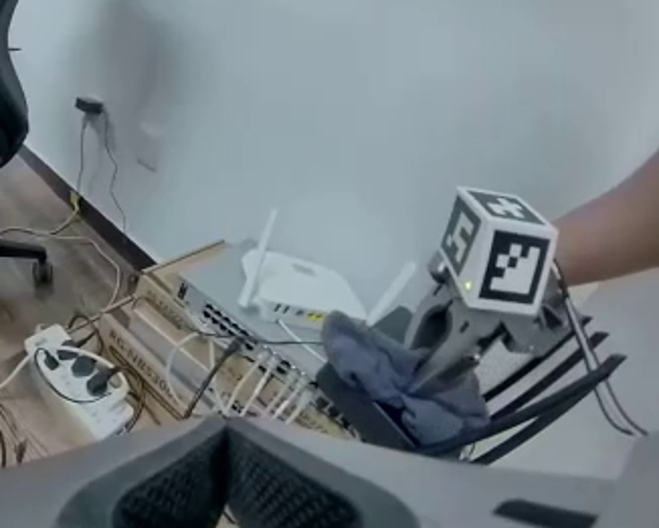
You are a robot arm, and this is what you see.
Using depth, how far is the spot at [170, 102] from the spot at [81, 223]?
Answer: About 593 mm.
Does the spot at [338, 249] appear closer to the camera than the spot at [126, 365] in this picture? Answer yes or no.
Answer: No.
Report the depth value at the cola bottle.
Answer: I can't spot any cola bottle.
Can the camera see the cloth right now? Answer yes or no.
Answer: Yes.
